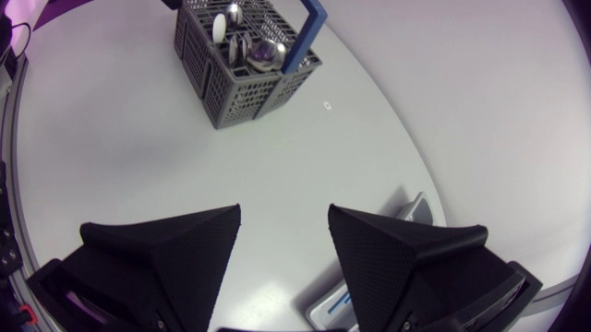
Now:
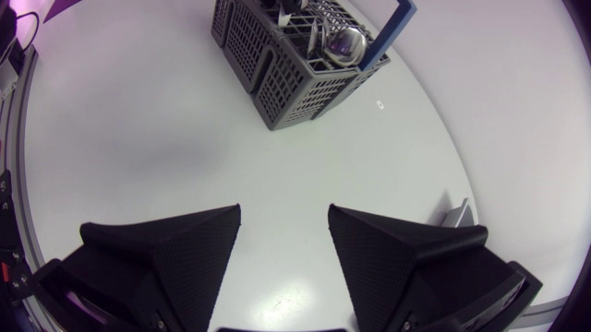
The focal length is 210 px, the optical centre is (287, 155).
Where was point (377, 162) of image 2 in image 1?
[319, 157]
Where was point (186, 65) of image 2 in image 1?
[150, 76]
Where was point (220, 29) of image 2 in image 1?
[179, 43]
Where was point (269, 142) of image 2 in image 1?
[216, 141]
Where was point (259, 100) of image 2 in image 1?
[206, 104]
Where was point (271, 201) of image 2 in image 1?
[214, 189]
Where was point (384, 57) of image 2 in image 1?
[315, 59]
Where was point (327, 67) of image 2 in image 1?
[249, 74]
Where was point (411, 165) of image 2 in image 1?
[359, 160]
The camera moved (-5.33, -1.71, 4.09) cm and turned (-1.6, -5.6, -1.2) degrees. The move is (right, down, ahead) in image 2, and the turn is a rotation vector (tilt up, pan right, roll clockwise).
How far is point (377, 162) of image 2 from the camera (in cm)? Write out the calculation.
Same point in image 1: (319, 157)
Lens distortion: too large to triangulate
Estimated depth: about 31.9 cm
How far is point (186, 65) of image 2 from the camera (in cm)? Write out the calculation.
Same point in image 1: (150, 76)
Lens distortion: too large to triangulate
Estimated depth: about 25.4 cm
